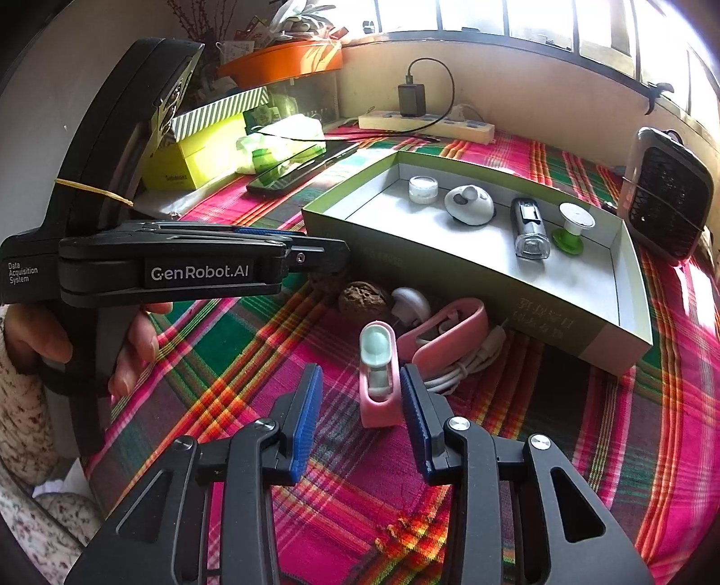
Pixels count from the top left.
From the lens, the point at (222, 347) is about 16.3 centimeters away.
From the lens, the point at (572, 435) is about 9.8 centimeters away.
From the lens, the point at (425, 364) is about 12.4 centimeters away.
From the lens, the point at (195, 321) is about 18.2 centimeters away.
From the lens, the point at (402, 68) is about 43.2 centimeters away.
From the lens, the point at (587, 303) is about 14.5 centimeters away.
